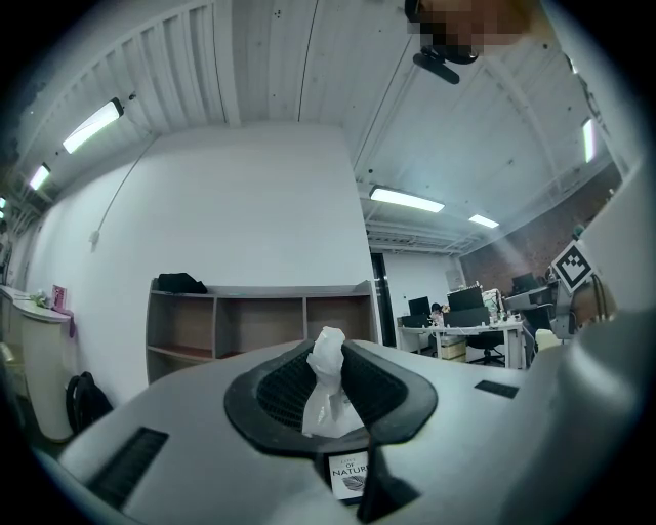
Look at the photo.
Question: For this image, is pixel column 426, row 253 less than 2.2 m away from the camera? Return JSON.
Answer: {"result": false}

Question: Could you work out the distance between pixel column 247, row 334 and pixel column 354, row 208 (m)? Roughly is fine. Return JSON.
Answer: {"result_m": 0.8}

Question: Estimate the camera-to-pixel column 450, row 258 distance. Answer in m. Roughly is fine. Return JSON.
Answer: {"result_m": 4.1}

